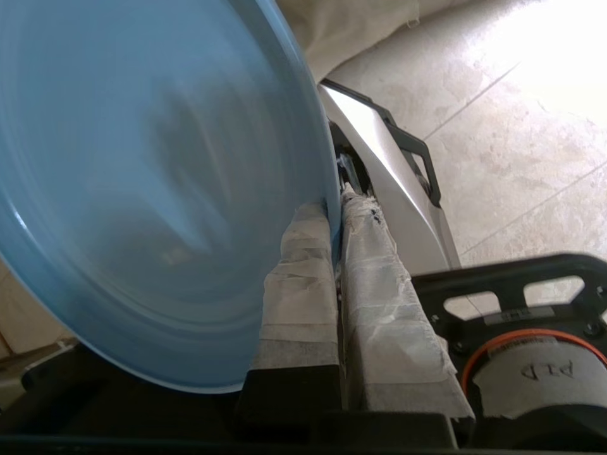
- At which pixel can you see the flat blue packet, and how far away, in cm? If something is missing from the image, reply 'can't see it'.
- can't see it
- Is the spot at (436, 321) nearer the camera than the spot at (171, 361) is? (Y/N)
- N
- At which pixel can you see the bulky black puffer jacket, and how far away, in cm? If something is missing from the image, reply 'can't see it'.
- can't see it
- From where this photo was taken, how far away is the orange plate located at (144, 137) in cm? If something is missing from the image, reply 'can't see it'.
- can't see it
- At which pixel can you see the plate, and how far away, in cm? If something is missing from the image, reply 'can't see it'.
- (110, 189), 19.6 cm
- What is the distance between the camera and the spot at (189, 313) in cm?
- Approximately 19.9 cm.
